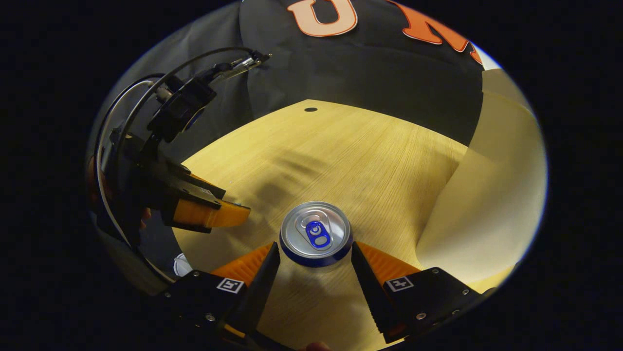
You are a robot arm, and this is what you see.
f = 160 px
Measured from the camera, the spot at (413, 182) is 273 millimetres away.
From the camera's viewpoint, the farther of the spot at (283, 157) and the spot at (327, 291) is the spot at (283, 157).
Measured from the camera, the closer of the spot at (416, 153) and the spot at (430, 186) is the spot at (430, 186).
